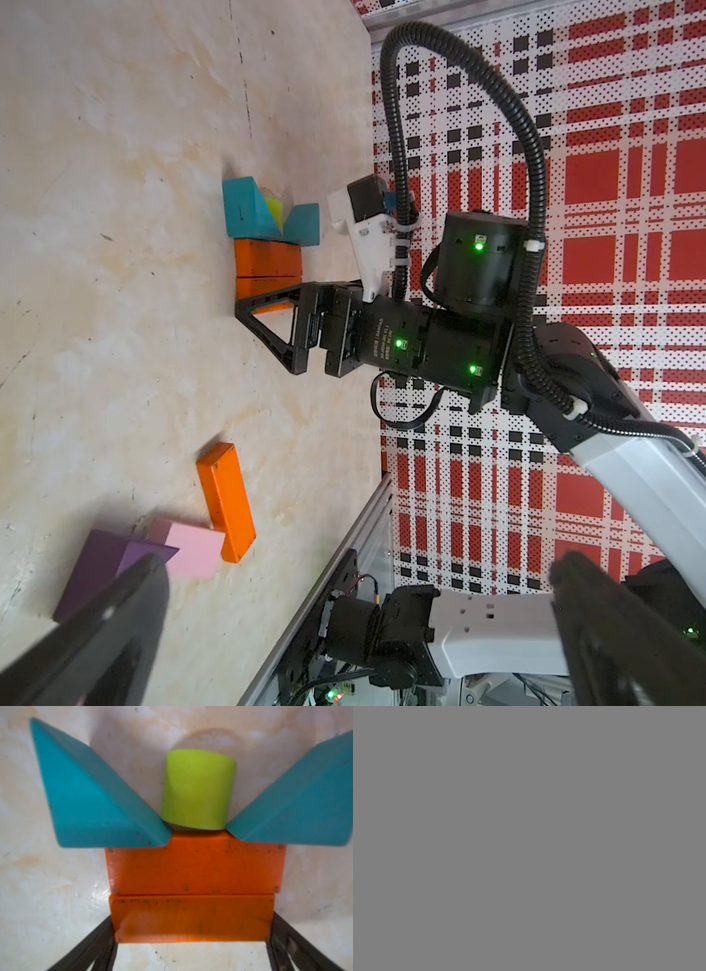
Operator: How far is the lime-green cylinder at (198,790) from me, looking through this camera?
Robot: 64 mm
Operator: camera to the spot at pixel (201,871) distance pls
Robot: 73 mm
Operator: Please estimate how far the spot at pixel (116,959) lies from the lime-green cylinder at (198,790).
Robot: 121 mm
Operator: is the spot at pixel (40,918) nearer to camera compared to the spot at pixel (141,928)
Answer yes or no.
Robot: no
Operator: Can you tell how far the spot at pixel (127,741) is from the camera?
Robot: 78 mm
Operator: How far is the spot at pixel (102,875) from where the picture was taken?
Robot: 95 mm
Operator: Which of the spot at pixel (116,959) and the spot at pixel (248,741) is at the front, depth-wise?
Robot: the spot at pixel (248,741)
